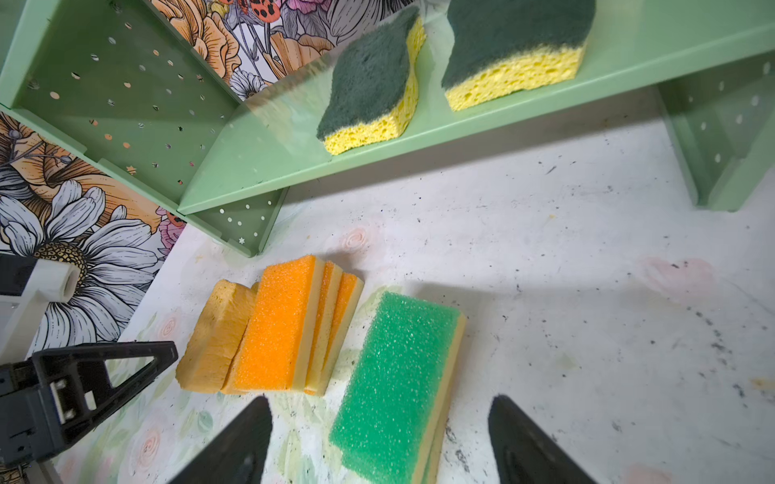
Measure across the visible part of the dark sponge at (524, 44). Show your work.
Physical size ≈ 6.3 cm
Opposite edges: (454, 44), (581, 44)
Size in pixels = 581 − 454 = 127 px
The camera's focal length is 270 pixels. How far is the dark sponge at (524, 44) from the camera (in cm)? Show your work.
Depth = focal length × physical size / size in pixels = 270 × 6.3 / 127 = 13.4 cm
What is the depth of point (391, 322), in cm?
21.8
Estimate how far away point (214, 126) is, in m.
0.40
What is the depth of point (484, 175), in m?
0.29
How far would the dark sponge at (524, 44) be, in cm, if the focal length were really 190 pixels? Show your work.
Depth = focal length × physical size / size in pixels = 190 × 6.3 / 127 = 9.4 cm
